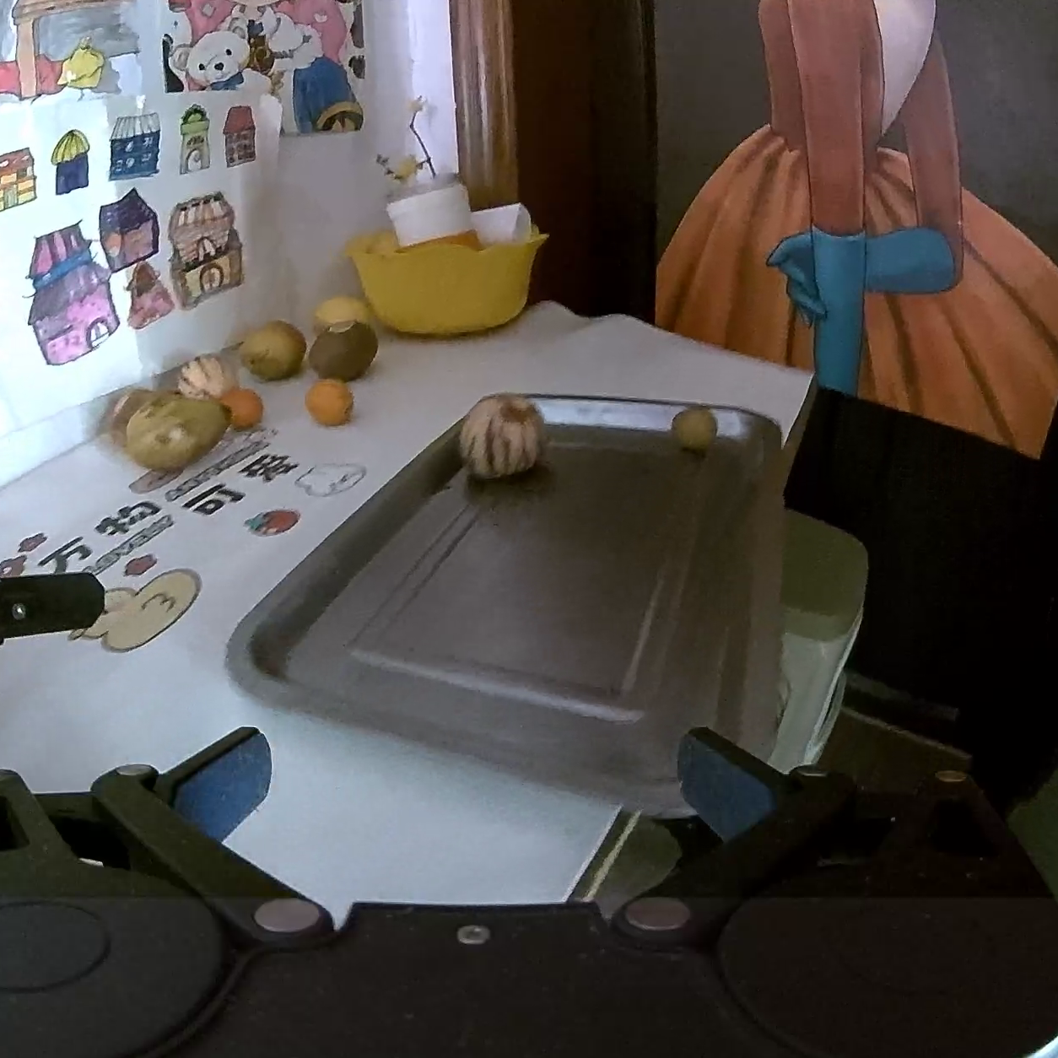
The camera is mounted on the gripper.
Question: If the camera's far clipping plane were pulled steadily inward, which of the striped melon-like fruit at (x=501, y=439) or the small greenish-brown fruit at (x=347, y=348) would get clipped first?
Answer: The small greenish-brown fruit.

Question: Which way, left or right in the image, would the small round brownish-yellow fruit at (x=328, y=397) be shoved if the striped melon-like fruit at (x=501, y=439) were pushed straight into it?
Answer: Left.

